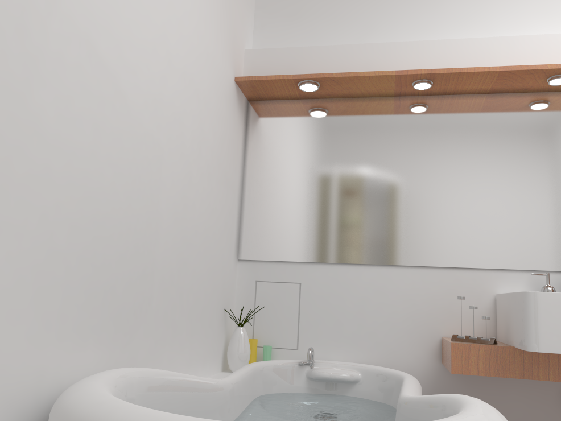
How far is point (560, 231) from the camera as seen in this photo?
237 centimetres

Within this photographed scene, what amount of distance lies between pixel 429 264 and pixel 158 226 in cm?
137

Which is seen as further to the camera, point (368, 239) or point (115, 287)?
point (368, 239)

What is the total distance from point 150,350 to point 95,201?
0.60 metres

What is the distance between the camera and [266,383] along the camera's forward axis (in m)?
2.21

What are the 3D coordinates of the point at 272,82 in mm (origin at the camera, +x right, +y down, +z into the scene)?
(-42, -649, 2556)

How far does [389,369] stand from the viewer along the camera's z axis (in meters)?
2.22

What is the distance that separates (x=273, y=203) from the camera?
8.79 feet

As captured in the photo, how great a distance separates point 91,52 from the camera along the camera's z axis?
4.39ft

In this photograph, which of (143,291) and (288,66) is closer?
(143,291)

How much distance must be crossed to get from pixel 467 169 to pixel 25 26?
206 centimetres

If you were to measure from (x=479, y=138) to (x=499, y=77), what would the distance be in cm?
31

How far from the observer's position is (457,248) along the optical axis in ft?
8.04

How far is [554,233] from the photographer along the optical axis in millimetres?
2373

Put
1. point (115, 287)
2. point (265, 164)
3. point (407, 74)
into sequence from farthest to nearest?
1. point (265, 164)
2. point (407, 74)
3. point (115, 287)

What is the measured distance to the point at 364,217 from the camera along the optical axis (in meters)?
2.57

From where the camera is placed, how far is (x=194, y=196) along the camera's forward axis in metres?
2.06

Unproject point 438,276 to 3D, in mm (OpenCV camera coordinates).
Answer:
(772, 320, 2451)

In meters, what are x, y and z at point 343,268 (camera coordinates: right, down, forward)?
(0.32, 0.30, 2.55)

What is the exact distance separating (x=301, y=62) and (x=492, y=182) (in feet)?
3.75

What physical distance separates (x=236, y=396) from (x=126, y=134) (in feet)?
3.17

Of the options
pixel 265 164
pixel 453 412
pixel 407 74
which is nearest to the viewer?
pixel 453 412
